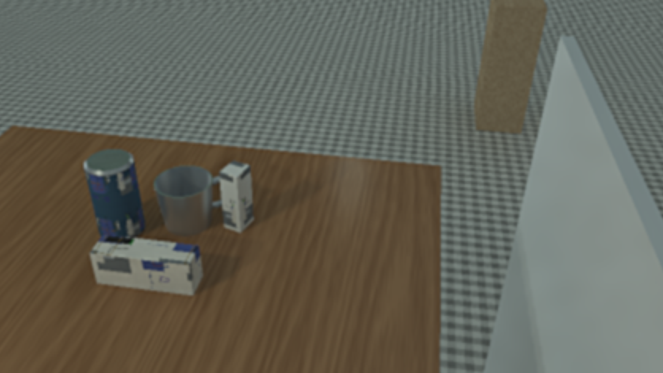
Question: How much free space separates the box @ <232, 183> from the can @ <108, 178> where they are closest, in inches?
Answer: approximately 5 inches

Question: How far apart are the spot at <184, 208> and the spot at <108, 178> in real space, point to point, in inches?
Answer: approximately 4 inches

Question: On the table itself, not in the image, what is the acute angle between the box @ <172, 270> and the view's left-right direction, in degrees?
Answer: approximately 9 degrees

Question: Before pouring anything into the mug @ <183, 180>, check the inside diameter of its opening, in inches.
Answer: approximately 3 inches

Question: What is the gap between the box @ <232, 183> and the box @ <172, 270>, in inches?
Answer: approximately 4 inches

